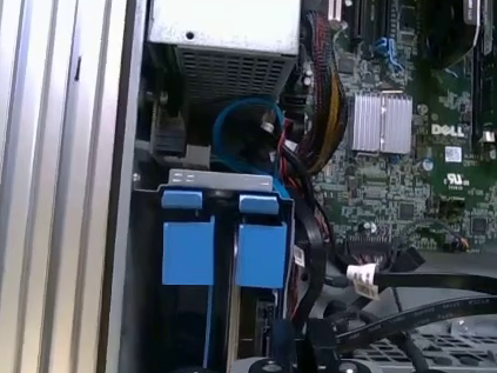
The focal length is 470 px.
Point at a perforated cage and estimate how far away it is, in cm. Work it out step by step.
Position in the image: (216, 75)
Edges: (181, 73), (284, 82)
Span in the image = sqrt((284 - 181)**2 + (82 - 73)**2) = 103 px
Physical span ~ 5.0 cm
Distance from the camera = focal length * physical span / span in the image = 470 * 5.0 / 103 = 22.8 cm
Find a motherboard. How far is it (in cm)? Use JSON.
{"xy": [467, 152], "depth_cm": 35.1}
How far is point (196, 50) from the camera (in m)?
0.19
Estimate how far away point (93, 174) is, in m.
0.34
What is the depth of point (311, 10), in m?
0.27
